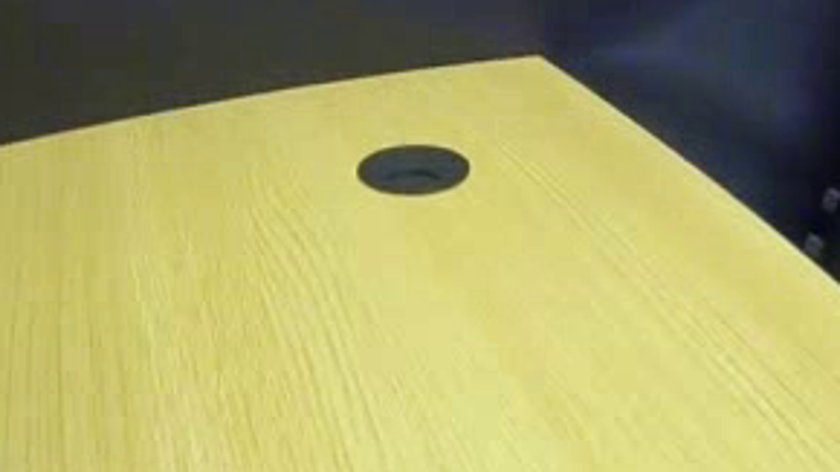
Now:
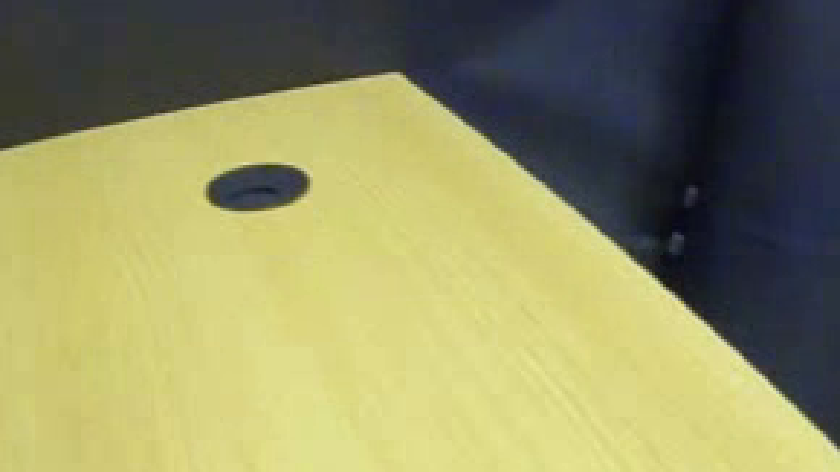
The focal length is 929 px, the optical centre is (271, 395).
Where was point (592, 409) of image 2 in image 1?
[791, 418]
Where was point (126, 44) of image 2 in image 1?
[267, 13]
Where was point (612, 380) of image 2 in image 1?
[806, 388]
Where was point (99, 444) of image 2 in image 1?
[277, 440]
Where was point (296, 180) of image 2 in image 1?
[453, 164]
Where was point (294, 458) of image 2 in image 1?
[493, 462]
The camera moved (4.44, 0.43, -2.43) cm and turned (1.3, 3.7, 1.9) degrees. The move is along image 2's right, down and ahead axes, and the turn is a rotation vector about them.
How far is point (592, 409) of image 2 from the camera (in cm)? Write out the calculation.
Same point in image 1: (791, 418)
Lens distortion: too large to triangulate
Depth by eye ≈ 31.7 cm
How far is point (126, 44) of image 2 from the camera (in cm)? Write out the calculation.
Same point in image 1: (267, 13)
Lens distortion: too large to triangulate
Depth by eye ≈ 51.0 cm
